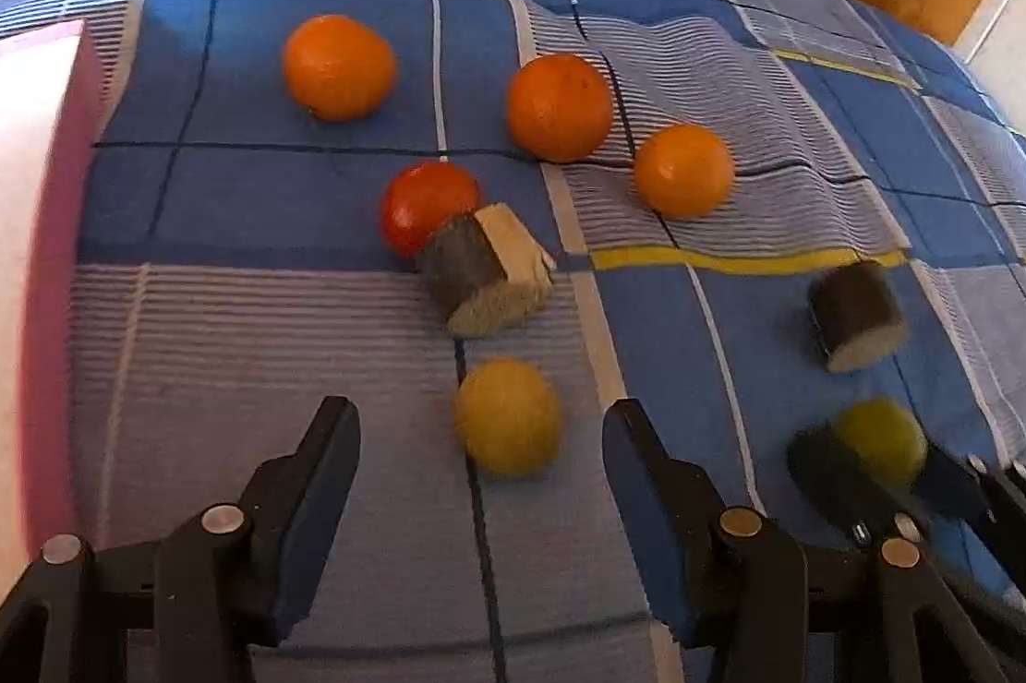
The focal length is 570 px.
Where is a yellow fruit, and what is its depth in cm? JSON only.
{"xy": [508, 416], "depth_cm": 12.5}
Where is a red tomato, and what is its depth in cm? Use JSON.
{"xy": [429, 209], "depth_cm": 15.4}
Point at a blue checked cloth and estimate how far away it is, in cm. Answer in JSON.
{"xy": [300, 190], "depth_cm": 17.7}
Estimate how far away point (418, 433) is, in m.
0.137
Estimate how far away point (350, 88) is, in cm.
18.0
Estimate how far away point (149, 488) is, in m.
0.113
